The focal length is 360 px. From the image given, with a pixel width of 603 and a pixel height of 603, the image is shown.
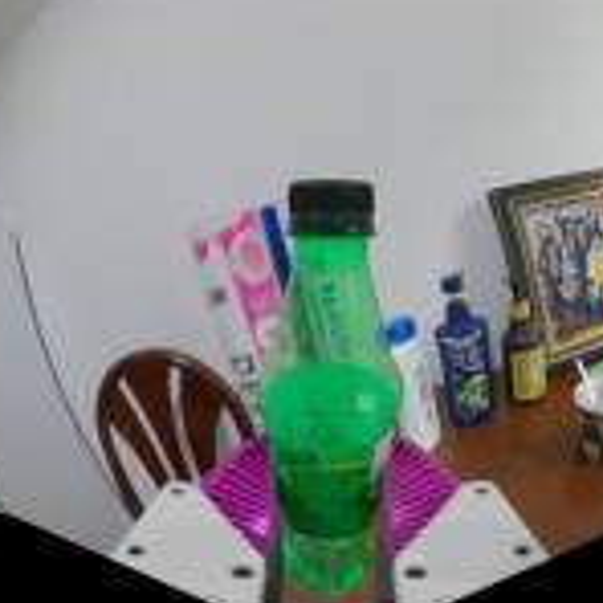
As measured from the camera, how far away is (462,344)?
47.3cm

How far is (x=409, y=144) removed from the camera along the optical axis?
23.46 inches

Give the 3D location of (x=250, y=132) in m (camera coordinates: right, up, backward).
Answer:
(-0.109, 0.344, -0.667)

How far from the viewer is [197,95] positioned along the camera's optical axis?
677mm

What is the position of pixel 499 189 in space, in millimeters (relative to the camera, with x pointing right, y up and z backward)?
(332, 191, -518)

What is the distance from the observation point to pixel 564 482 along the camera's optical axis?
0.298m

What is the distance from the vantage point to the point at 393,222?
25.04 inches

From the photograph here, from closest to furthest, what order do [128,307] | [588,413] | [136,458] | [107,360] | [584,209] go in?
[588,413] < [584,209] < [128,307] < [107,360] < [136,458]

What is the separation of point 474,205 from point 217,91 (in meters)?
0.583

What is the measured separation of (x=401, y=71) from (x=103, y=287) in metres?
0.881

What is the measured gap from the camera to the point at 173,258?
78.2cm

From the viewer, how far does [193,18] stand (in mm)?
634

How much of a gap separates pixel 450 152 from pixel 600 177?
313 millimetres

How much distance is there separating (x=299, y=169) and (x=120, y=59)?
657 millimetres

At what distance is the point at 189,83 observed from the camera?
675mm

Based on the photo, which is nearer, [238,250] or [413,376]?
[238,250]

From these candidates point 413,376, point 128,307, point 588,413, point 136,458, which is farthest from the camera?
point 136,458

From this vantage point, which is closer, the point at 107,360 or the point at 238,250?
the point at 238,250

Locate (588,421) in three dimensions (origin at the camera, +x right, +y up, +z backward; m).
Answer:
(0.331, -0.144, -0.295)

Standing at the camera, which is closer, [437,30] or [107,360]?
[437,30]

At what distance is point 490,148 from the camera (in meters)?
0.557

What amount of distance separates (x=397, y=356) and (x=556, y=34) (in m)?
0.786

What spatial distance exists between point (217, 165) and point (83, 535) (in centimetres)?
130.2
